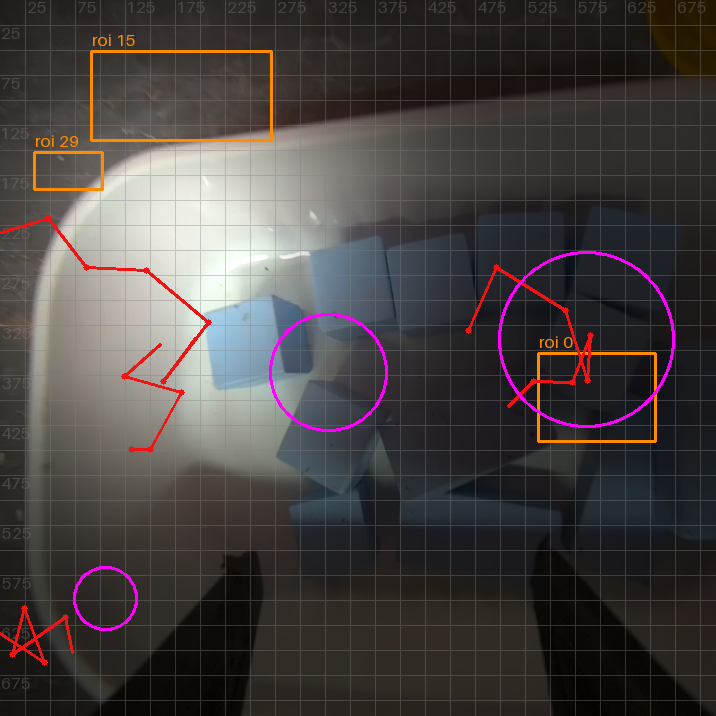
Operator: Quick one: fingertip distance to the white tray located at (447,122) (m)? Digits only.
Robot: 0.114
